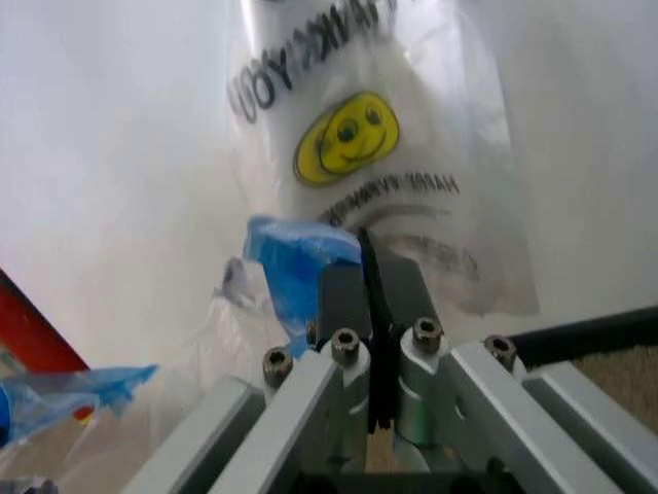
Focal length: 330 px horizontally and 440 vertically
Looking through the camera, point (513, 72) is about 336 mm away.
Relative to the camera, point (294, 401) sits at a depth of 69 mm.
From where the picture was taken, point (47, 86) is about 470 mm away.
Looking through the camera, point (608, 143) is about 345 mm away.
